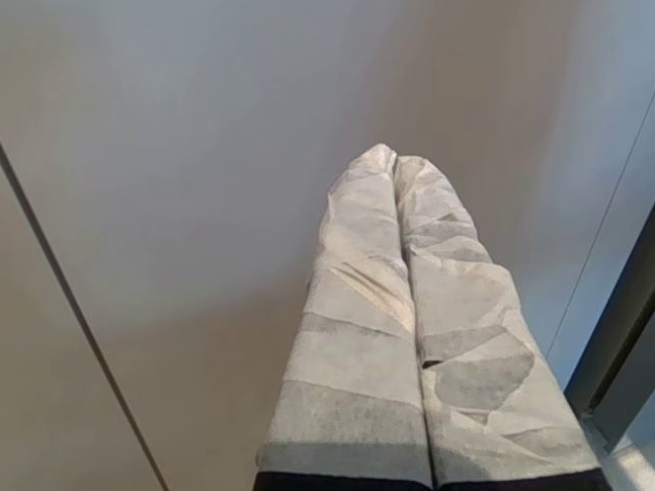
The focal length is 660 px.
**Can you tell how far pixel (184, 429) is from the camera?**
57.0cm, roughly.

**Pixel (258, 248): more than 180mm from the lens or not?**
yes

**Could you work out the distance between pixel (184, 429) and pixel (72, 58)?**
About 36.4cm, straight-line.

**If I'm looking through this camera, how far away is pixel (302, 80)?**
About 35.9cm from the camera.

